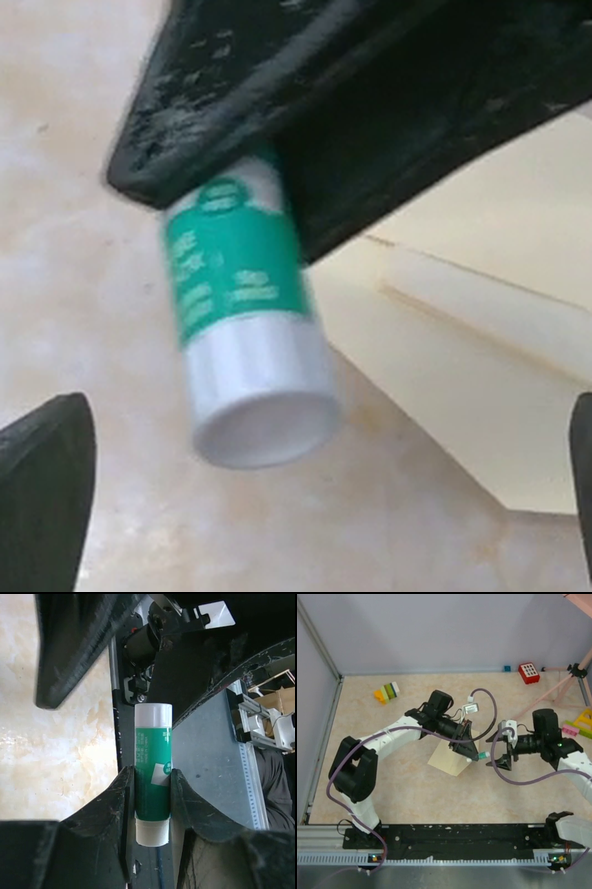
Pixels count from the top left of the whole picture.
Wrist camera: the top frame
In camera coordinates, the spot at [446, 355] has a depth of fourteen inches.
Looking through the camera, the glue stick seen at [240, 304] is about five inches away.
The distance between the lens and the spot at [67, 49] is fifteen inches.
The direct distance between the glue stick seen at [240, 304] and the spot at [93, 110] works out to eleven inches.
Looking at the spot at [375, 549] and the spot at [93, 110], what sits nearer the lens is the spot at [375, 549].
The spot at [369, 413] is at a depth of thirteen inches.
